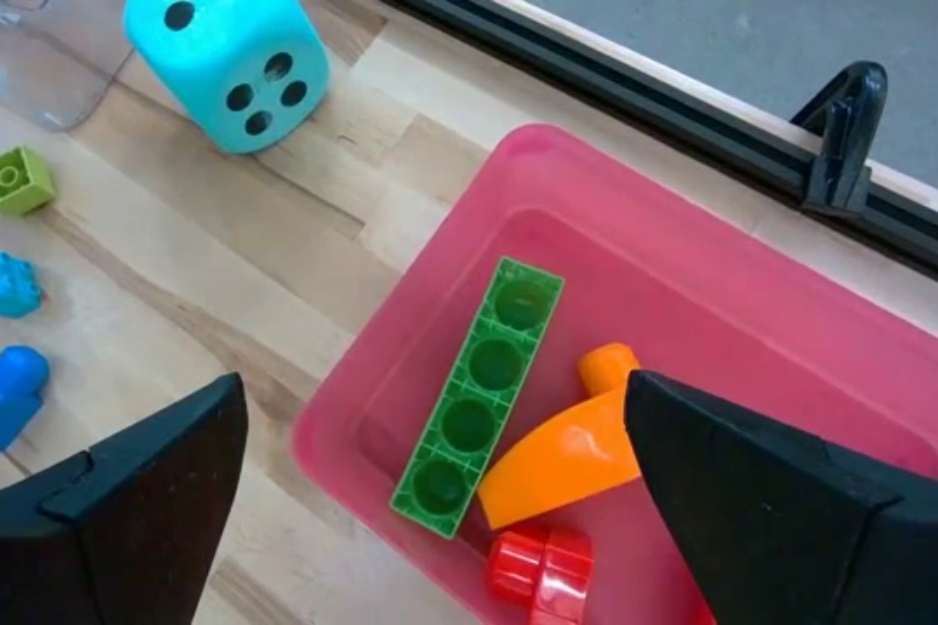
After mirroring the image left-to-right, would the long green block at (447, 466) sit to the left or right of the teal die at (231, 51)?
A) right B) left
B

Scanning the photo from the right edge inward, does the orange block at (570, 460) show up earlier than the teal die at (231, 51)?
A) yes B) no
A

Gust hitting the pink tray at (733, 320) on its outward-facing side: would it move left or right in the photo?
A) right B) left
B

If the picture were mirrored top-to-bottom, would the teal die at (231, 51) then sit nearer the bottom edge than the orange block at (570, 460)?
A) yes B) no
A

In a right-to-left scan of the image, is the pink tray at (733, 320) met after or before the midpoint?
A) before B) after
A

